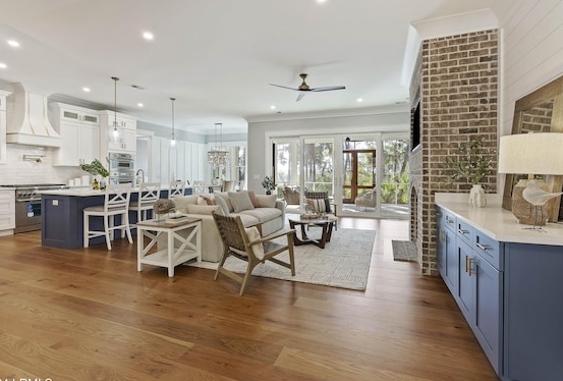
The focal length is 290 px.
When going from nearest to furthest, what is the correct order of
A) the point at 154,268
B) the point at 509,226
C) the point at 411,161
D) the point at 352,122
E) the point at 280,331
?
the point at 509,226, the point at 280,331, the point at 154,268, the point at 411,161, the point at 352,122

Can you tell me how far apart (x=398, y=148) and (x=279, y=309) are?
6.19m

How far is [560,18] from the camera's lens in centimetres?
186

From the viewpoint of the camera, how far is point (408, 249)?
433 cm

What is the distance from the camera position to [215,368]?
181cm

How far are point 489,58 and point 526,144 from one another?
1763 millimetres

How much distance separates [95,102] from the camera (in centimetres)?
728

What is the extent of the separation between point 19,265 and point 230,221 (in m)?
3.01

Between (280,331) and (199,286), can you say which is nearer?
(280,331)

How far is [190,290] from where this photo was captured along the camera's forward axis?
117 inches

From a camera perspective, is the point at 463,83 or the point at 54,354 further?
the point at 463,83

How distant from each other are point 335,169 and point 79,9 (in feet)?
20.2

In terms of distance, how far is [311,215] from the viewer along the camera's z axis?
475 centimetres

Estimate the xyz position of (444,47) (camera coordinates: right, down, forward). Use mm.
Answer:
(1863, -1634, 3124)

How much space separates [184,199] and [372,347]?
3210mm

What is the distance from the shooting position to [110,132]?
20.7 feet

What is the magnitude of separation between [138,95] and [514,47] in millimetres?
6681

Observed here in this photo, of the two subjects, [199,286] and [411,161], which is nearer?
[199,286]

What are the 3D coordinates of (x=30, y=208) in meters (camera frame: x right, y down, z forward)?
(-4.95, 0.34, 5.97)

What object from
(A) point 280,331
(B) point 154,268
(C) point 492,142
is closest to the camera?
(A) point 280,331

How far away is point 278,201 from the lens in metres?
5.95

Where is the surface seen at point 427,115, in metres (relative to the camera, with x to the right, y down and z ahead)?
(1.71, -0.88, 3.24)

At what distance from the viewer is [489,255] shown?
166 centimetres
